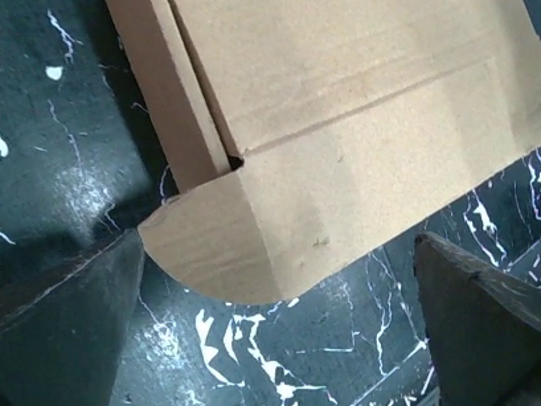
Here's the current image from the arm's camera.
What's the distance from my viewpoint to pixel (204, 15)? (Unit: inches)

6.5 inches

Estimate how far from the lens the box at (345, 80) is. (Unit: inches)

7.4 inches

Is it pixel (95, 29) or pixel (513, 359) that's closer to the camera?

Pixel (513, 359)

